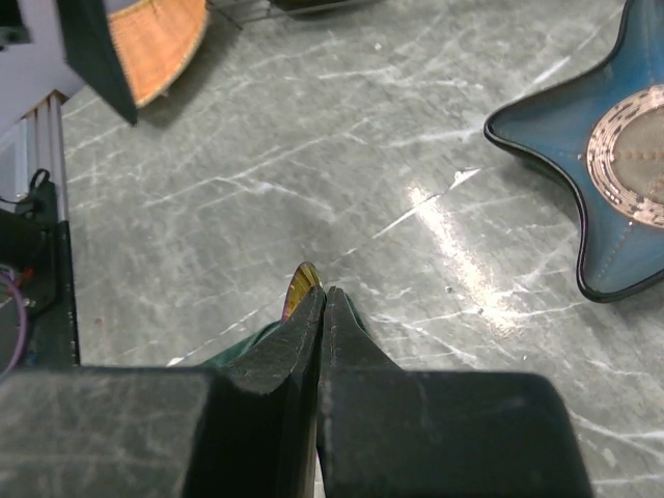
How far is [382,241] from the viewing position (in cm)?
32.8

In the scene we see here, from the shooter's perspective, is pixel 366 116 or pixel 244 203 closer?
pixel 366 116

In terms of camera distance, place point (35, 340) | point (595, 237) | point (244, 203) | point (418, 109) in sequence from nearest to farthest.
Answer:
point (595, 237)
point (418, 109)
point (244, 203)
point (35, 340)

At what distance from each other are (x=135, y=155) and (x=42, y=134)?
24.5 cm

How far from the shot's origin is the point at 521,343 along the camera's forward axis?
0.860 ft

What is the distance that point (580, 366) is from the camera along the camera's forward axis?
0.803 feet

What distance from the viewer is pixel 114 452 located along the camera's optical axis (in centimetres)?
3.0

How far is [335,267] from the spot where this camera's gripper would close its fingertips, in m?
0.188

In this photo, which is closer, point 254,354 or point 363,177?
point 254,354

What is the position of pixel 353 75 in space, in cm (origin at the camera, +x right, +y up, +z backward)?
(1.4, 17.0, -40.4)

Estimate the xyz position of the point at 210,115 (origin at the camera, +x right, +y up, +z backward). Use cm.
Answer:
(-15.1, 15.3, -47.4)

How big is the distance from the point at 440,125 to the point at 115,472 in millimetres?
351

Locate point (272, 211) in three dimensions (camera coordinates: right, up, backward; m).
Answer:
(-0.064, 0.034, -0.386)

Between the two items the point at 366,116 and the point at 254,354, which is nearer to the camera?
the point at 254,354

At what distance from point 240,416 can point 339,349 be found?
0.155ft

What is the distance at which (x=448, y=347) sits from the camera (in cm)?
28.0

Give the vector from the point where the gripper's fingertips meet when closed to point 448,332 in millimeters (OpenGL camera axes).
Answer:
(81, -41, -134)

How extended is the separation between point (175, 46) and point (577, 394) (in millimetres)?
573

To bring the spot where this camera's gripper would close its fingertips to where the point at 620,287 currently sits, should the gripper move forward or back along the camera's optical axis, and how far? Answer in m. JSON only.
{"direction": "forward", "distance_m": 0.068}

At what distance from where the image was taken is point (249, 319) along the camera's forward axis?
354mm

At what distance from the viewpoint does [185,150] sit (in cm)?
47.1

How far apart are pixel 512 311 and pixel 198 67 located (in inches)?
18.55

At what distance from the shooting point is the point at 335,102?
40.1 centimetres

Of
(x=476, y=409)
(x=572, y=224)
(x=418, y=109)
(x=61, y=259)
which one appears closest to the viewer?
(x=476, y=409)

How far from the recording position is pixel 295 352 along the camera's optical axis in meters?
0.087

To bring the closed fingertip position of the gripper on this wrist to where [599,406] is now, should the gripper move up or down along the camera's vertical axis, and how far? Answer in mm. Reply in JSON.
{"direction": "down", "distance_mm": 74}

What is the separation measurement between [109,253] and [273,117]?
24.4 cm
